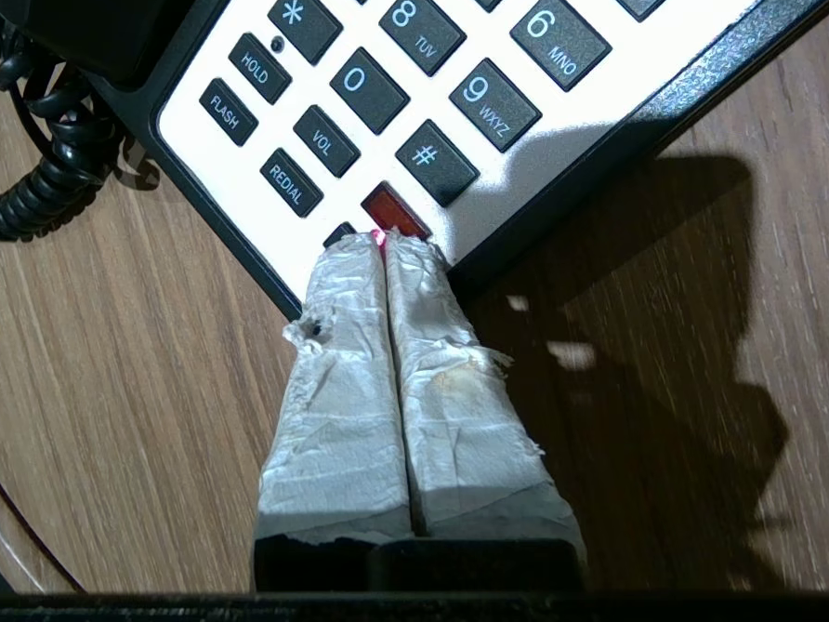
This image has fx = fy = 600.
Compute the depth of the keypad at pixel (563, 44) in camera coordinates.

around 0.108 m

